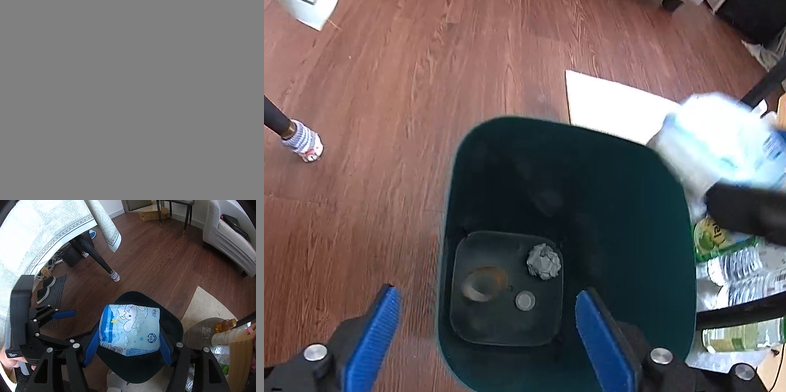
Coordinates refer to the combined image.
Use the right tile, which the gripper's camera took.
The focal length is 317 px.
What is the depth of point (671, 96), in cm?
71.4
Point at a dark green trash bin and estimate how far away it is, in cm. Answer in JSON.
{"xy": [637, 280], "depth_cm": 31.8}
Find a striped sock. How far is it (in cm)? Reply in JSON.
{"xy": [302, 141], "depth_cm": 46.4}
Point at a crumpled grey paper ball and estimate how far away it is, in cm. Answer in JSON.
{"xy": [544, 262], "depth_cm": 47.4}
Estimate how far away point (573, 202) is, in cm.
39.8
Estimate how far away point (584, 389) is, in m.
0.215
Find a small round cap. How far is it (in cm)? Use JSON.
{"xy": [524, 299], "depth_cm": 47.3}
